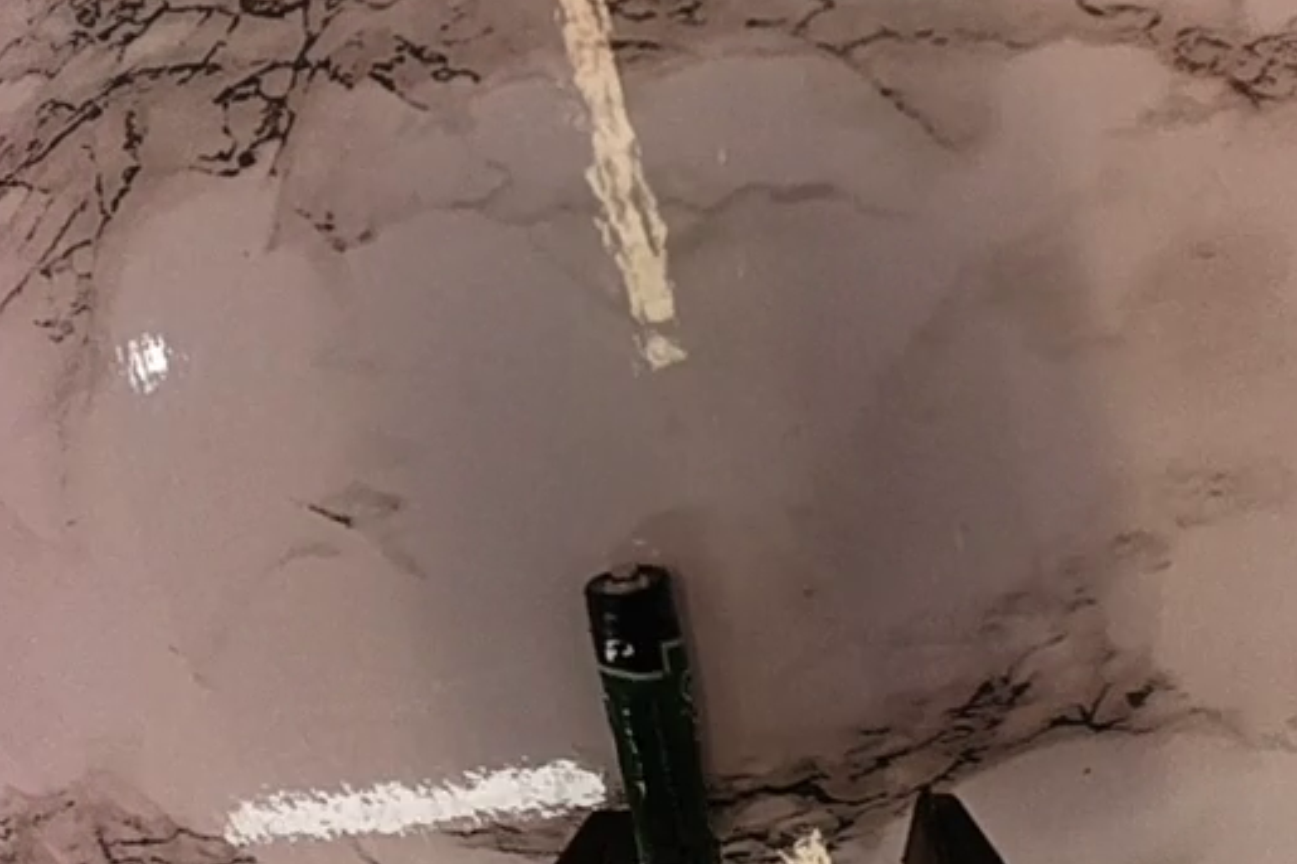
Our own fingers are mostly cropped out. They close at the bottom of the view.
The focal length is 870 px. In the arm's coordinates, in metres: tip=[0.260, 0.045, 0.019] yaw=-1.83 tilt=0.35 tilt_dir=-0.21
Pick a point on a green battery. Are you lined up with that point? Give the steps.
Green battery: at (640, 651)
Spot straight below the gripper: (772, 782)
Offset right in the picture: about -0.016 m
Offset up in the picture: about 0.024 m
Picture right, in the arm's axes = (cos(yaw), sin(yaw)) = (cos(-1.83), sin(-1.83)) = (-0.256, -0.967)
Picture up, in the arm's axes = (-sin(yaw), cos(yaw)) = (0.967, -0.256)
Move = offset right * picture right + offset up * picture up = -0.016 * (-0.256, -0.967) + 0.024 * (0.967, -0.256) = (0.027, 0.009) m
Target = tip + move = (0.260, 0.045) + (0.027, 0.009) = (0.287, 0.054) m
Distance to move = sqrt(0.027^2 + 0.009^2) = 0.028 m
Lined up (within 0.02 m)? 0.028 >= 0.02, so no
